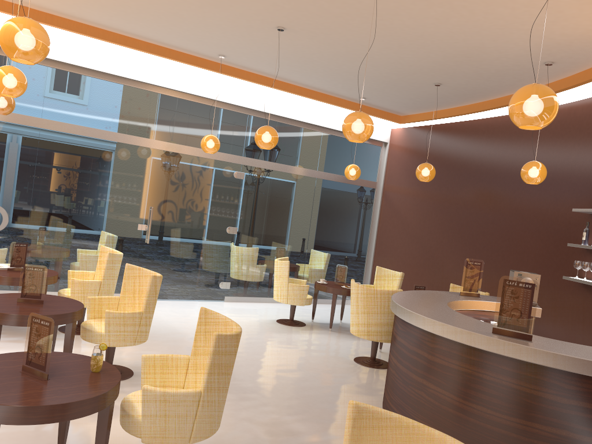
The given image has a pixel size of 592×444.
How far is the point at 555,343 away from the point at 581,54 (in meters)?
3.94

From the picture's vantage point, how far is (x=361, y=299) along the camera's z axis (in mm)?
6251

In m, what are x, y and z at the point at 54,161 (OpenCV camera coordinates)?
(-3.58, -0.90, 7.60)

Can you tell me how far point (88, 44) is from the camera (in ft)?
25.0

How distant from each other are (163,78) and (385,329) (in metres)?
5.26

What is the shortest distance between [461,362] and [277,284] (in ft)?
15.1

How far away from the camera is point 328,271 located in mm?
10431

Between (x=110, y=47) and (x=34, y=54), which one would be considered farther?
(x=110, y=47)

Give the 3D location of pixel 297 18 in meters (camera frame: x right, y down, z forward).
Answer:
(0.02, -2.36, 5.96)

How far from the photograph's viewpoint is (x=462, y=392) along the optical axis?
3.62 metres

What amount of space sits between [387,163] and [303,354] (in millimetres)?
5594

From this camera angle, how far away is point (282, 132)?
9608mm

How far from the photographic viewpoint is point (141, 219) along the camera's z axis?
8355mm

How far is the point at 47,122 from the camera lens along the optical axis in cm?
751

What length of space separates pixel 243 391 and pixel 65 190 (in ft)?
15.1

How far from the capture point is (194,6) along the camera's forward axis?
237 inches

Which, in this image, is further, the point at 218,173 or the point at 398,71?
the point at 218,173

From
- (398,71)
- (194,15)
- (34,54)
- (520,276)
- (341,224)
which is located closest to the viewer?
(34,54)

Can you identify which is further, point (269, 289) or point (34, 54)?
point (269, 289)

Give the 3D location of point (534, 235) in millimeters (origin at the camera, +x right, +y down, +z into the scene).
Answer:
(3505, 200, 7534)

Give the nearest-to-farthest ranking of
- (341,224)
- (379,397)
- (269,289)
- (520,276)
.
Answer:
(379,397), (520,276), (269,289), (341,224)

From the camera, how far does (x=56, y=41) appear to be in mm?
7408

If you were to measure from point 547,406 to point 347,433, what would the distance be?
1861mm
